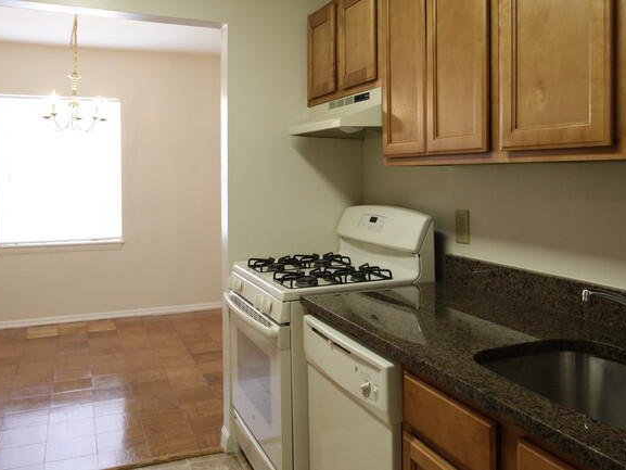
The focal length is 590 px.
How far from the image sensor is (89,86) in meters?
5.21

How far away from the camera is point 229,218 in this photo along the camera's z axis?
269cm

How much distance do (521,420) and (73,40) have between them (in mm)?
4872

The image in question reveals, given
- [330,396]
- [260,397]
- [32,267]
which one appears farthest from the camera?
[32,267]

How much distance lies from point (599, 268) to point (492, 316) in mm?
335

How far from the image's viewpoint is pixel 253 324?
231cm

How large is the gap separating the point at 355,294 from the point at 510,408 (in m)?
1.00

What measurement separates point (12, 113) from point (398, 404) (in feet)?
15.5

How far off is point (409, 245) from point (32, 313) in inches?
160

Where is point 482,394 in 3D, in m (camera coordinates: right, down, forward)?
(0.34, 0.32, 1.18)

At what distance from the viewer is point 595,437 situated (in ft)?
3.20

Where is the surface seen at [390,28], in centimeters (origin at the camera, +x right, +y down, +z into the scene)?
(28, -74, 213)

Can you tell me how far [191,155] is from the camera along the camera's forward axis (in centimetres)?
559

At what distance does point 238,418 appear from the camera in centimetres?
270

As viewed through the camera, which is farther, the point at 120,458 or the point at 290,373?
the point at 120,458

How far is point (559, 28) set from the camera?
1.41m

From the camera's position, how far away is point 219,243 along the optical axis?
577cm

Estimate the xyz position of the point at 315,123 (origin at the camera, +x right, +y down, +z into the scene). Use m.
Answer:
(0.01, -0.46, 2.42)

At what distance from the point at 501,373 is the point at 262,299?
1.01 meters

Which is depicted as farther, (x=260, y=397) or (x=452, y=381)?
(x=260, y=397)

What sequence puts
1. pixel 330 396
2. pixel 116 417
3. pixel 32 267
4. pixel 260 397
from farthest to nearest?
pixel 32 267
pixel 116 417
pixel 260 397
pixel 330 396

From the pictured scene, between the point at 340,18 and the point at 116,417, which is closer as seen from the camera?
the point at 340,18

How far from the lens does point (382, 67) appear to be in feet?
7.22
